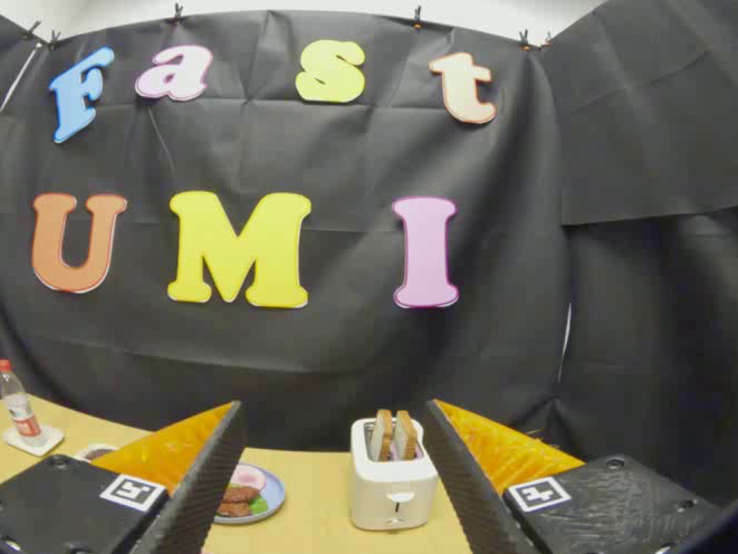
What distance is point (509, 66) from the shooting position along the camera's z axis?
95.5cm

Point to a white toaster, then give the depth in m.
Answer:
[391,489], 0.413 m

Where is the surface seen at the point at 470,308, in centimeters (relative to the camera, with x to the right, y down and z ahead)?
(26.4, 9.8, 91.0)

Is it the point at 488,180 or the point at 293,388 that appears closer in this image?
the point at 293,388

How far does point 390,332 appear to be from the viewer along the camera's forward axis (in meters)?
0.861

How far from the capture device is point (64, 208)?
2.288ft

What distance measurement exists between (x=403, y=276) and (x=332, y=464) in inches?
20.93

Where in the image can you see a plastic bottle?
(18,406)

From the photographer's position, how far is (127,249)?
2.465 feet

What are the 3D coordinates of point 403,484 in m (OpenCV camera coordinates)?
(0.052, 0.330, 0.415)

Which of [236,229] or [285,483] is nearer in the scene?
[285,483]

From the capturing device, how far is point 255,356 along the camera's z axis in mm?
798

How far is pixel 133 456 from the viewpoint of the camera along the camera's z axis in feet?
0.270

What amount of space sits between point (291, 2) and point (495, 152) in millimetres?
973

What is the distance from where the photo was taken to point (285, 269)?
2.744ft

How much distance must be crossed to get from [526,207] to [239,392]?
0.927 metres

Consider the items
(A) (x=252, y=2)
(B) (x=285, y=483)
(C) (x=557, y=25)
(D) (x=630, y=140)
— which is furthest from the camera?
(C) (x=557, y=25)

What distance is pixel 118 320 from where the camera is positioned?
28.78 inches

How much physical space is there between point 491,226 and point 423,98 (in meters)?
0.495
